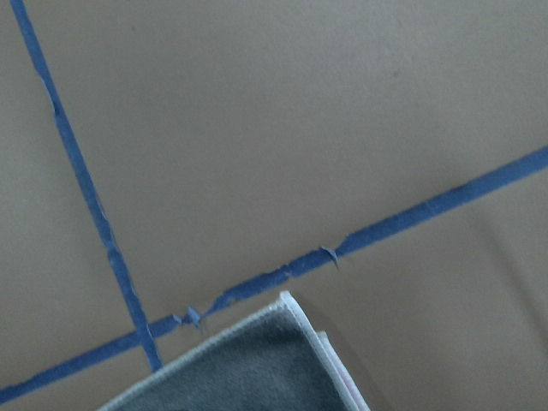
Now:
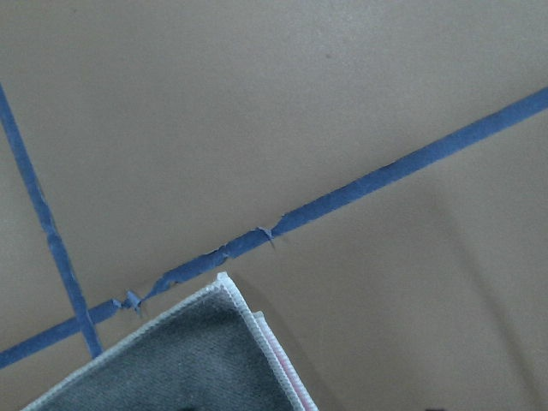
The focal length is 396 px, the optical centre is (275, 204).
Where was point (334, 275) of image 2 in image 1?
[400, 297]
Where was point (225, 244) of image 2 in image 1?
[287, 263]
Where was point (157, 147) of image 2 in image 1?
[218, 164]
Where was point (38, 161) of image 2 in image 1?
[97, 176]
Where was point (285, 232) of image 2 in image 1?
[350, 252]
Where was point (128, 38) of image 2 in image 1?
[187, 54]
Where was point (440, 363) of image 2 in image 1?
[511, 390]
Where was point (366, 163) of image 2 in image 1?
[434, 185]
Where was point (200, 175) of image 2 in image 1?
[262, 193]
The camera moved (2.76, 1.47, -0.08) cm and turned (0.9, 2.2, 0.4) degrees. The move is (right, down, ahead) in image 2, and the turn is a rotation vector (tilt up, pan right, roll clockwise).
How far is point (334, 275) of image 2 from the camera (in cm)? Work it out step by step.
In image 1: (400, 297)
Lens distortion: small
With the camera's turn undone = (400, 297) rotated by (-0.9, -2.2, -0.4) degrees = (385, 302)
Shift in x = 385 - 334 = 51 px
Pixels from centre = 385 - 275 = 110 px
Depth = (focal length × move right - pixels from centre × move ahead) / shift = (396 × 2.76 - 110 × (-0.08)) / 51 = (1092.96 - (-8.8)) / 51 = 1101.76 / 51 = 21.6 cm
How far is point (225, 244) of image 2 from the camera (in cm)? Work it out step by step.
In image 1: (287, 263)
Lens distortion: small
With the camera's turn undone = (287, 263) rotated by (-0.9, -2.2, -0.4) degrees = (272, 269)
Shift in x = 272 - 225 = 47 px
Pixels from centre = 272 - 275 = -3 px
Depth = (focal length × move right - pixels from centre × move ahead) / shift = (396 × 2.76 - (-3) × (-0.08)) / 47 = (1092.96 - 0.24) / 47 = 1092.72 / 47 = 23.2 cm
